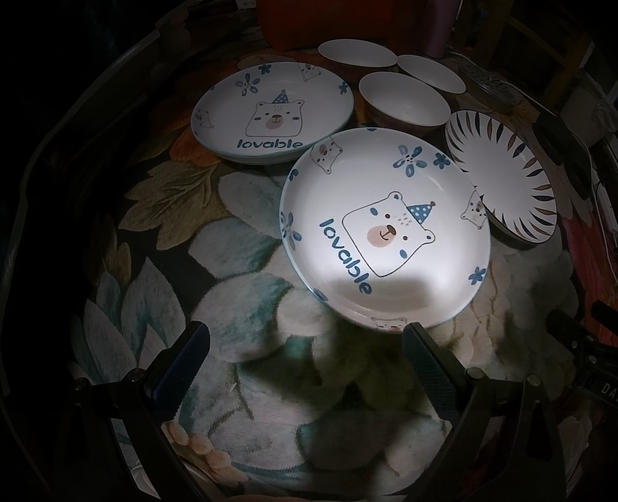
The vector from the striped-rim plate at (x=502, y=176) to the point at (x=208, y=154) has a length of 38.0 cm.
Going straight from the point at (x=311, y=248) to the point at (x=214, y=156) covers 16.4 cm.
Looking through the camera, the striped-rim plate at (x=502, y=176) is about 22.7 cm away.
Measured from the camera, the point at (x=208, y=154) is 24.5 cm away.
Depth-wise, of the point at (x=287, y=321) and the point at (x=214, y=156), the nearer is the point at (x=287, y=321).
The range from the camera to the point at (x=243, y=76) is 24.7 cm.
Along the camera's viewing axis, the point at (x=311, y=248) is 19.5 cm out.
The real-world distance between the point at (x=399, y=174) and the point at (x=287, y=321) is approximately 17.8 cm.
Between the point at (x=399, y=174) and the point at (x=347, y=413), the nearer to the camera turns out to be the point at (x=347, y=413).
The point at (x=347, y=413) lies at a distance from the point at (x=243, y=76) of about 40.2 cm.
